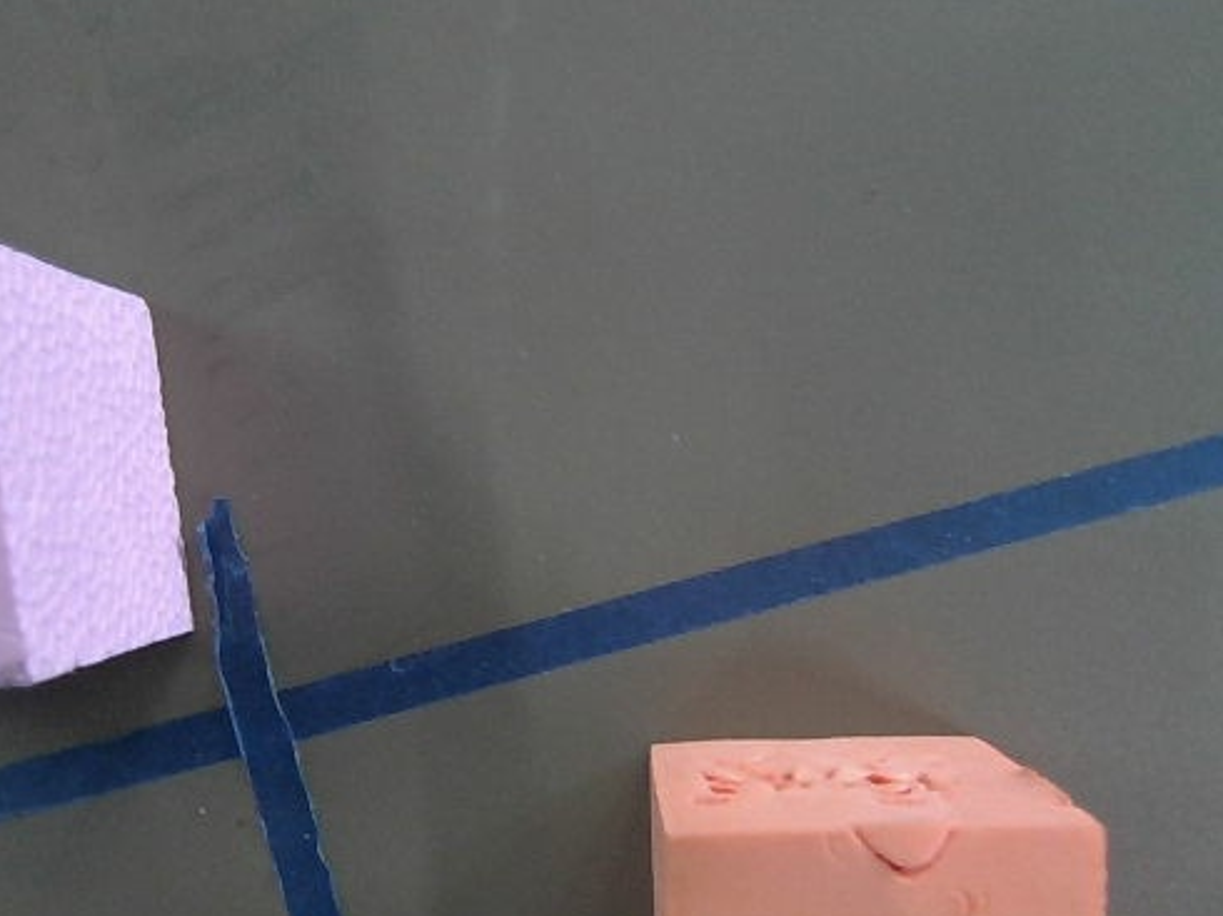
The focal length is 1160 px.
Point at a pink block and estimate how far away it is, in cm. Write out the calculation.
Position in the image: (26, 505)
Opposite edges: (32, 260), (32, 682)
Apparent size = 682 - 260 = 422 px
Physical size ≈ 6.0 cm
Depth = focal length · physical size / apparent size = 1160 · 6.0 / 422 = 16.5 cm
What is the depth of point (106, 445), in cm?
18.2
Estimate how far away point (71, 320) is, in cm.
17.5
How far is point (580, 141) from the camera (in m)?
0.21
